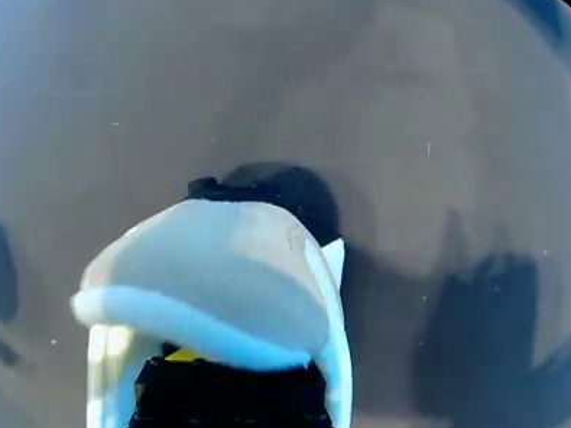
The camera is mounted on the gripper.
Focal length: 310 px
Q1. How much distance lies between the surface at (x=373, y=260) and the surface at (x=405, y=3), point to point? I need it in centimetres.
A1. Around 18.0 cm.

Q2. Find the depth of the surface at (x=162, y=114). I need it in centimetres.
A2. About 17.1 cm.

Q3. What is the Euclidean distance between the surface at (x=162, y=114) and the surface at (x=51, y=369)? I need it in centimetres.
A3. My estimate is 21.1 cm.

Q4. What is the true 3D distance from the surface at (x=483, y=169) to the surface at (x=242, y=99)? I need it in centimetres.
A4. About 15.5 cm apart.

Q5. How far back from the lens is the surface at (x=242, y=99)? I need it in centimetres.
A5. Looks like 17.0 cm.

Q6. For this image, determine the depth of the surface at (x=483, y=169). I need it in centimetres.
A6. Its depth is about 16.0 cm.

